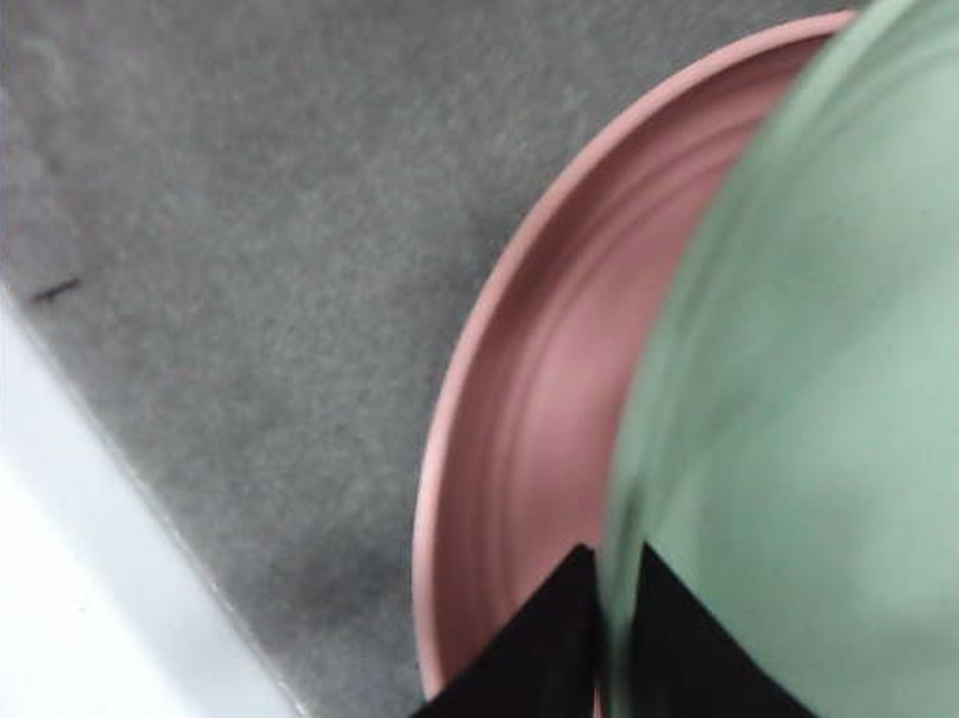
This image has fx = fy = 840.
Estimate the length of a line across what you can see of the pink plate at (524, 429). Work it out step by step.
True size: about 12.1 cm
Edges: (420, 665), (712, 55)
Apparent size = sqrt((712 - 420)^2 + (665 - 55)^2) = 676 px
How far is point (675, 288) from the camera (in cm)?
11.5
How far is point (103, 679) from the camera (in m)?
0.166
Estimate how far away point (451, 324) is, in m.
0.177
